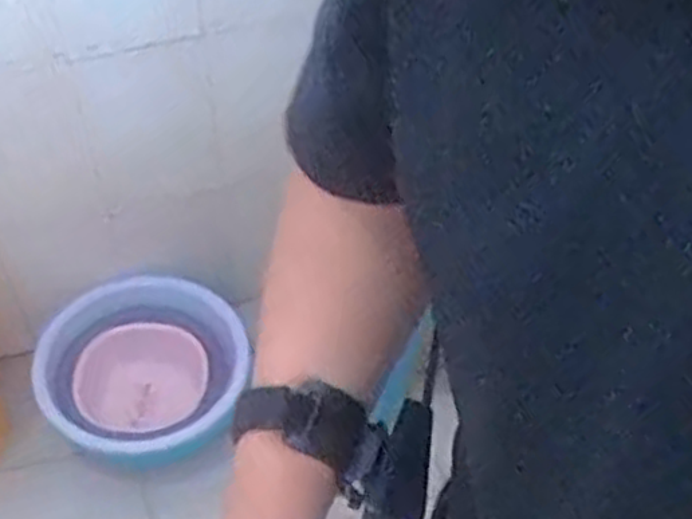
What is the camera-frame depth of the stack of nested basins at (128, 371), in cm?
164.8
